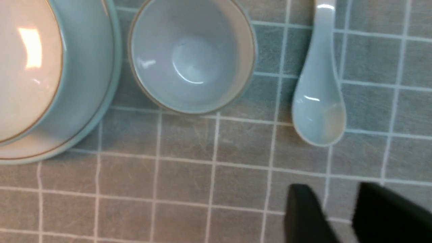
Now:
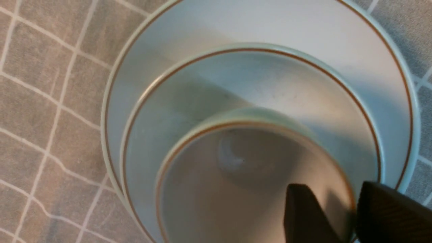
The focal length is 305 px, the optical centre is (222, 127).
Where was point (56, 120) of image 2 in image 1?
out of view
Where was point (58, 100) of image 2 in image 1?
out of view
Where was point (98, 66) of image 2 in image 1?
out of view
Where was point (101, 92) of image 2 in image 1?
out of view
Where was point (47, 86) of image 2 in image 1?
out of view
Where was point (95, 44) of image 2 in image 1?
out of view
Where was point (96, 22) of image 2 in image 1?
out of view
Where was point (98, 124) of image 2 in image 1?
out of view
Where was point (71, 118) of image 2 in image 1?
out of view
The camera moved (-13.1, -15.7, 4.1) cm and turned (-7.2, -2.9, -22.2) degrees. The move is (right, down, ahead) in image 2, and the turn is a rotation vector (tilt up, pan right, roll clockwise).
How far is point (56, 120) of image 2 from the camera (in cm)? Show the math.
Same point in image 1: out of view, so can't triangulate
Depth ~ 20.9 cm
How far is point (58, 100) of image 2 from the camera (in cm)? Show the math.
Same point in image 1: out of view, so can't triangulate
Depth ~ 20.4 cm
